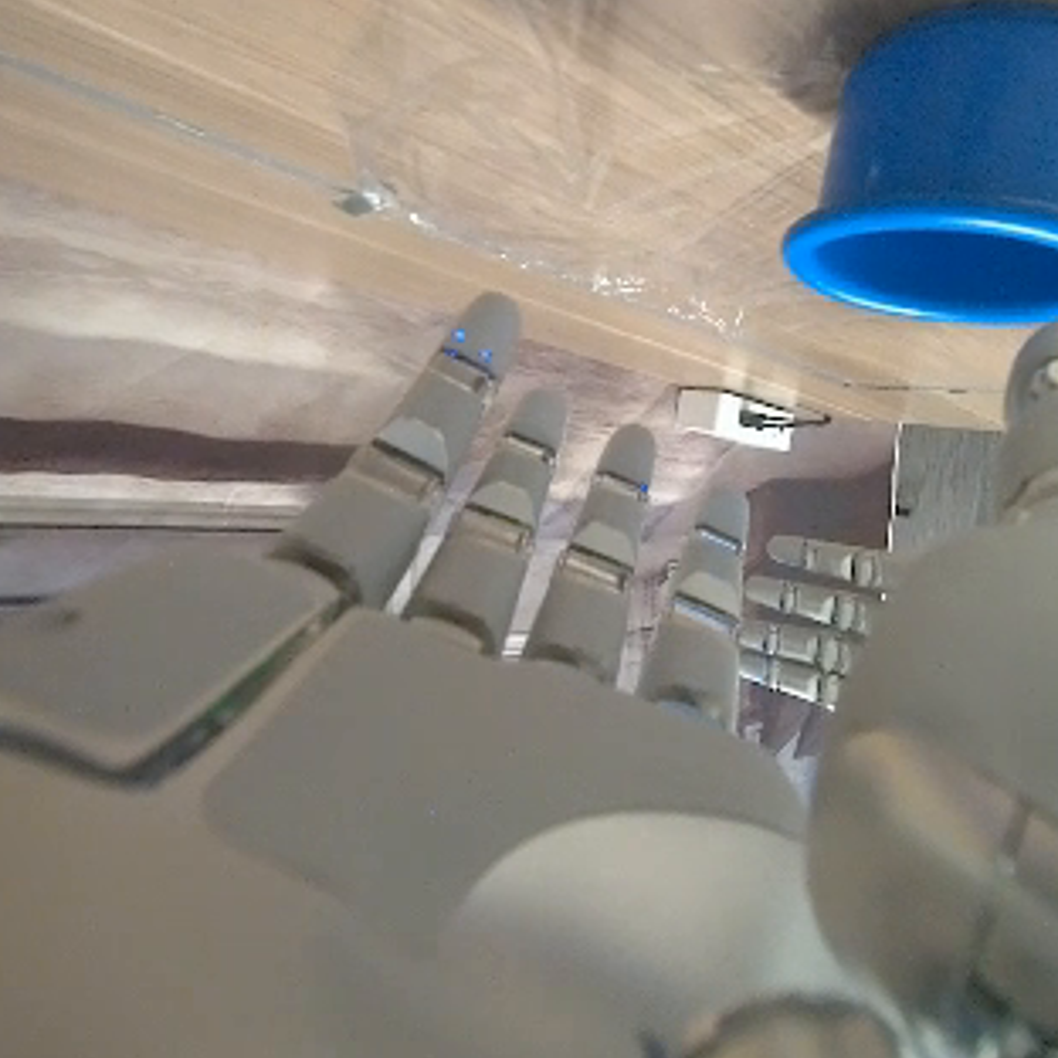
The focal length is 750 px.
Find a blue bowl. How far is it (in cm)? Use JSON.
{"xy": [968, 161], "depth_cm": 15.6}
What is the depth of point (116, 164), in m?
0.42
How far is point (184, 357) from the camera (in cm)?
57.6
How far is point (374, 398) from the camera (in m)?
0.67
